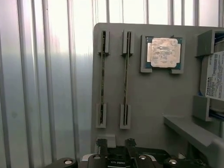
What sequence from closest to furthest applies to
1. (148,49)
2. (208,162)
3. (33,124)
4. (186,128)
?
(208,162), (186,128), (148,49), (33,124)

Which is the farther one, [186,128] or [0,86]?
[0,86]

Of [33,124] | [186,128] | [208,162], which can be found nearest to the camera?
[208,162]

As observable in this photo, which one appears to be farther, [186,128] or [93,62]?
[93,62]

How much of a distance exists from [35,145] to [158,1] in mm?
310

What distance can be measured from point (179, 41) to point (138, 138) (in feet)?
0.53

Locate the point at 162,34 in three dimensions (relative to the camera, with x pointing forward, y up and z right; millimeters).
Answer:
(270, 76, 78)

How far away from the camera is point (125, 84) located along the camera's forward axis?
26.3 centimetres

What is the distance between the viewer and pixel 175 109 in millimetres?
274

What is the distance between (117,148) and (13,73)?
0.670 ft

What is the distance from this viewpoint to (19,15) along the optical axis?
0.27m

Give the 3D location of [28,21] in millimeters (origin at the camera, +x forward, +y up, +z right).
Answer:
(274, 101, -135)

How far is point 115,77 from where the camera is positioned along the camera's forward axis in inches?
10.65

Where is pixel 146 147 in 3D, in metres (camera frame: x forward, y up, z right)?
(0.273, -0.102, 0.055)

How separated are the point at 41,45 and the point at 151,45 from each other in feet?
0.57

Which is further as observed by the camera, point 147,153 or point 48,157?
point 48,157

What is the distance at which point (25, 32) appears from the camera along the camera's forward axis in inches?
10.81

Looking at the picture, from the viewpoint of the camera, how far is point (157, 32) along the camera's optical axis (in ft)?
0.89

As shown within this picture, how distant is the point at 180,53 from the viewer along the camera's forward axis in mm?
261

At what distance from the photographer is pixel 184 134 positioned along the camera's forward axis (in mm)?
207

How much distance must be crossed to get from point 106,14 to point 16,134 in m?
0.25

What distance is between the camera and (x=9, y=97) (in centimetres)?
27.7

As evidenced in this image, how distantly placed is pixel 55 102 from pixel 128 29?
0.17 metres
